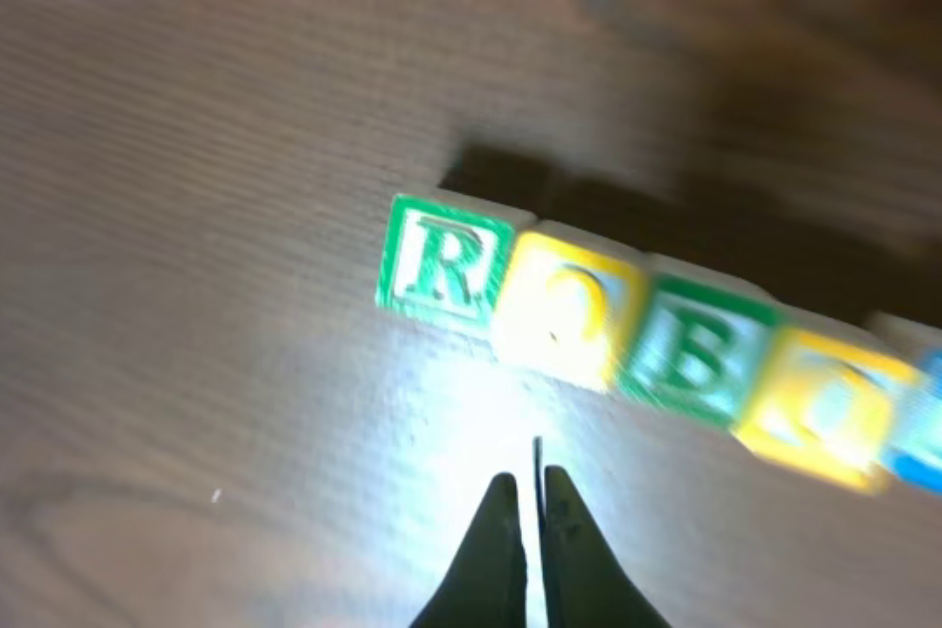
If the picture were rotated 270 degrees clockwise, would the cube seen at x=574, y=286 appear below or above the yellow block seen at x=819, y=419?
below

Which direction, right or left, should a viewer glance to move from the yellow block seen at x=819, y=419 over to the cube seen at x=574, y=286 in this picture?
left

